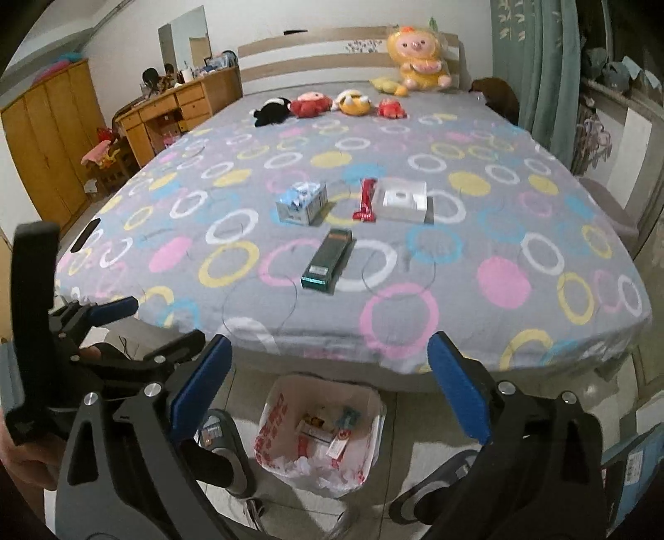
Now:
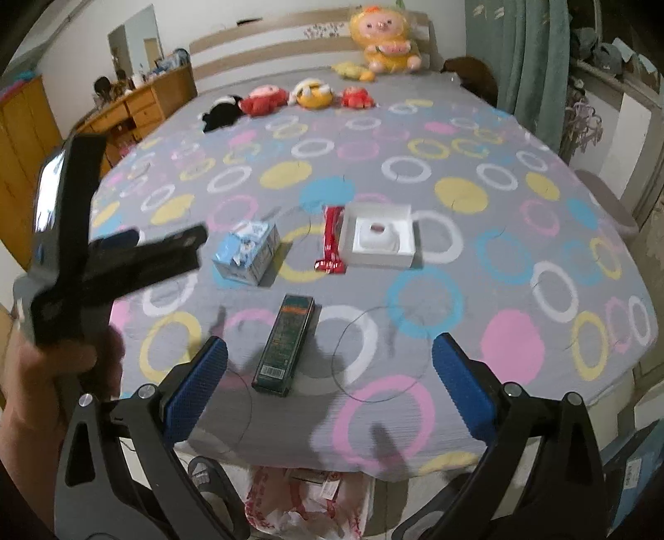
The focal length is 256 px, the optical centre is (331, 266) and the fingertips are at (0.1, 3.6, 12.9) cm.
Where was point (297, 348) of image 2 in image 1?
[337, 259]
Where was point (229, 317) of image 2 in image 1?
[283, 244]
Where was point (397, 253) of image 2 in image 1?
[415, 209]
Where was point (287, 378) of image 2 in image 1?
[329, 274]
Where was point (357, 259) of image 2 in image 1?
[385, 214]
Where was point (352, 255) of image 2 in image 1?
[381, 210]
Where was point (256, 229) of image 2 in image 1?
[311, 187]
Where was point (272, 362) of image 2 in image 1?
[318, 264]
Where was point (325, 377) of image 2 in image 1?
[356, 280]
